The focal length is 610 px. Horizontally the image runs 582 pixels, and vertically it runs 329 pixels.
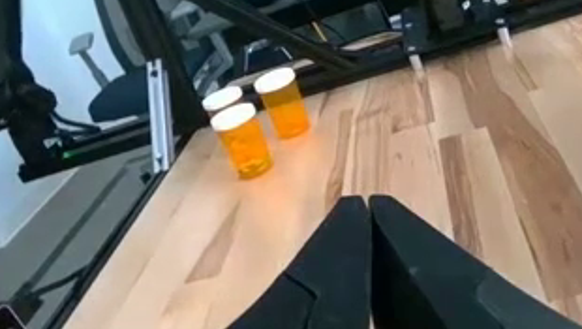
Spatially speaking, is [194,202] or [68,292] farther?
[194,202]

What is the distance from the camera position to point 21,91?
833 millimetres

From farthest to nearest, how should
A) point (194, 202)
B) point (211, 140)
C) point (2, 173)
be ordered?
point (2, 173), point (211, 140), point (194, 202)

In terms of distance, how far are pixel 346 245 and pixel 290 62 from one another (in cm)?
76.2

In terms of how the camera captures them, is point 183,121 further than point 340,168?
Yes

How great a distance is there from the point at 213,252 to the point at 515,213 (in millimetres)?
240

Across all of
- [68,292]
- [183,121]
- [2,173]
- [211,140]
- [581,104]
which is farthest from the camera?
[2,173]

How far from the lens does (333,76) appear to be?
0.757 meters

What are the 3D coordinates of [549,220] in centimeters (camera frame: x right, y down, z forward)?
(16.4, 3.6, 38.6)

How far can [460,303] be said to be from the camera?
67 millimetres

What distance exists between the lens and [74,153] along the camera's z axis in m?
0.878

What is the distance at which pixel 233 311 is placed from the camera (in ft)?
1.413

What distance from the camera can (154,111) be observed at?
0.758 meters

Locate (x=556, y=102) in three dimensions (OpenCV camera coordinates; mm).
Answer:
(229, -53, 514)

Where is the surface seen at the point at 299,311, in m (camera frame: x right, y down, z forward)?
(0.001, 0.015, 0.066)

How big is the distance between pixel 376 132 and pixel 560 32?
24.0cm

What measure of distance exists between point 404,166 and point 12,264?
2.585 m

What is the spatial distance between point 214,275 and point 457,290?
42.2cm

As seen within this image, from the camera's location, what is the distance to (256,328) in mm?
63

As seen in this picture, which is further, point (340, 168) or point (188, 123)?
point (188, 123)

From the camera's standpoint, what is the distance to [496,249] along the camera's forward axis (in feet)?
1.255

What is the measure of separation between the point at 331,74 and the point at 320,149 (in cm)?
17.1

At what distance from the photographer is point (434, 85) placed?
64.8 cm
